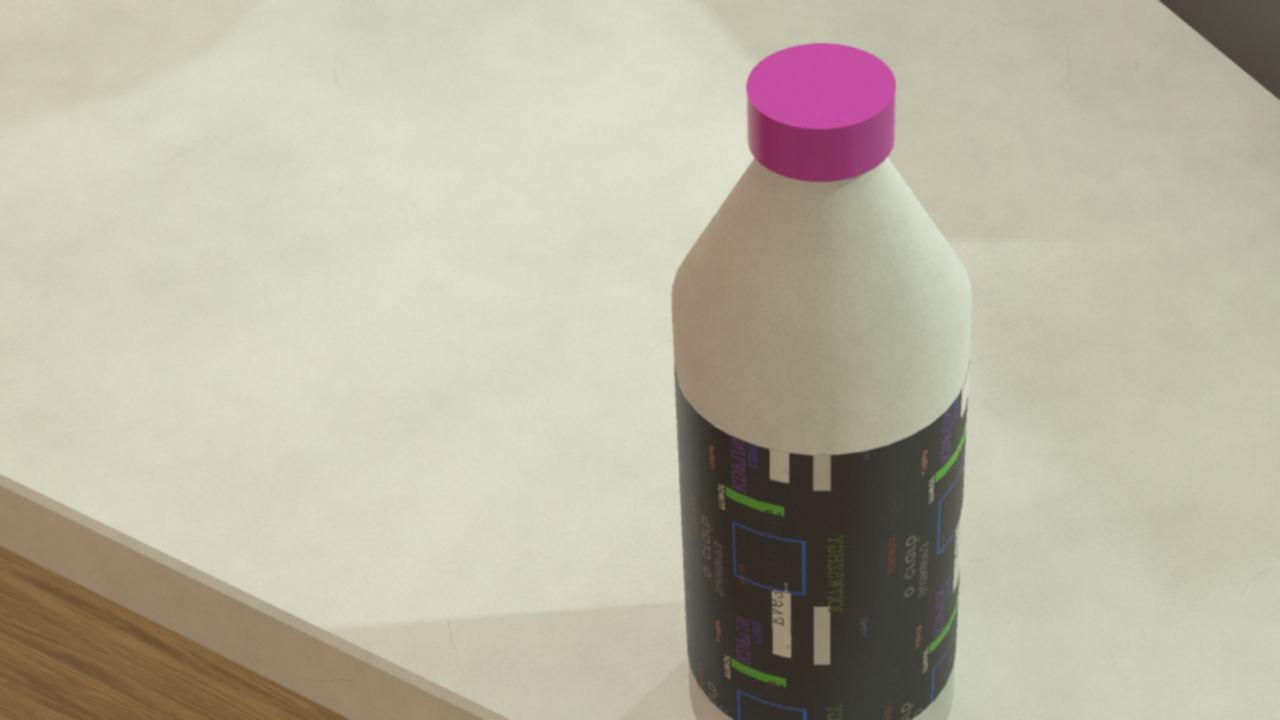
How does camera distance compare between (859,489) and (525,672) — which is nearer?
(859,489)

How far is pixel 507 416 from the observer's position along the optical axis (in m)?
0.738

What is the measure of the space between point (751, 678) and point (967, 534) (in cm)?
10.2

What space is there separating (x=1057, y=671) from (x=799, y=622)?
9.1 centimetres

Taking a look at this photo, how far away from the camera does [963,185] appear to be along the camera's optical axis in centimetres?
80.8

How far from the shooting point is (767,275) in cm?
55.3

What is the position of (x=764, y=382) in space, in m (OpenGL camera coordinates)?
(0.026, -0.005, -0.557)

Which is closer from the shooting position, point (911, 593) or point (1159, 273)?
point (911, 593)

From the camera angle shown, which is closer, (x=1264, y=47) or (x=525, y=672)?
(x=525, y=672)

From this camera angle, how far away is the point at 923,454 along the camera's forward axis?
576mm

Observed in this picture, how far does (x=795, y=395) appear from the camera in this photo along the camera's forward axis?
1.824 feet

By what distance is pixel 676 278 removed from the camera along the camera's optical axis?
582mm

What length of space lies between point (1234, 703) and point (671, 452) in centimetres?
16.4

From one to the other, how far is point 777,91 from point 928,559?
0.118 m

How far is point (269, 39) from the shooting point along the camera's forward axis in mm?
883

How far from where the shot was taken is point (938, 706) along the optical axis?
637 millimetres

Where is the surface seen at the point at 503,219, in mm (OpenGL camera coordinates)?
(-40, 42, -805)
